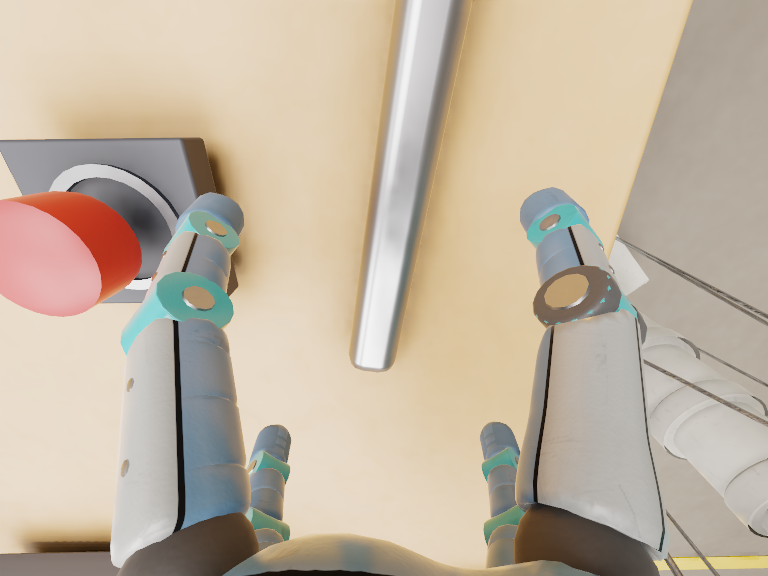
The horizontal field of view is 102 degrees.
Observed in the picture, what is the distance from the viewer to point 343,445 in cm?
29.4

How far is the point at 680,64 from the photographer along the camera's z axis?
0.81 m

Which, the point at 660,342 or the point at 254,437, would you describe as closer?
the point at 254,437

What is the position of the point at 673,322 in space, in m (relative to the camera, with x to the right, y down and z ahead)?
(1.086, 0.129, 1.167)

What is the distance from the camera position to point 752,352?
123.4cm

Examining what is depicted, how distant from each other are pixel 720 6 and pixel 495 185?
1.14m

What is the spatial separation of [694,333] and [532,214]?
5.247ft

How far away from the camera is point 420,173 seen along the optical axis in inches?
6.38

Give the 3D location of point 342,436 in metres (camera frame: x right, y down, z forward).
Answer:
(-0.038, 0.138, 0.289)

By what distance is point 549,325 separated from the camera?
60mm

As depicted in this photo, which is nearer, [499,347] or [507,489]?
[507,489]

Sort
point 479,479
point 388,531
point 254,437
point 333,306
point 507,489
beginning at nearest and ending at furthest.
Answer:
point 507,489
point 333,306
point 254,437
point 479,479
point 388,531

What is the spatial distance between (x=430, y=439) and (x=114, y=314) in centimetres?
27.8

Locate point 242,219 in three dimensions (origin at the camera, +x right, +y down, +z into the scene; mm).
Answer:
(-45, -22, 98)

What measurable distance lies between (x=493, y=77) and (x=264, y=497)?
21.9 centimetres

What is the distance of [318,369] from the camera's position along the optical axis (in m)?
0.25

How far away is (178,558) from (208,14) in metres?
0.21

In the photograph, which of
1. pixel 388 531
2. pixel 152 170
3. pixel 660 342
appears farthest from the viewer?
pixel 660 342

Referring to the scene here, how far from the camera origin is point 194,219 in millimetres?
78

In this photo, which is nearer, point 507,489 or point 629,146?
point 507,489

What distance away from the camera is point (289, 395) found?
0.27m

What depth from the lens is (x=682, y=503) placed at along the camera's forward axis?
66.15 inches

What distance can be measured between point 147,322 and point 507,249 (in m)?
0.20
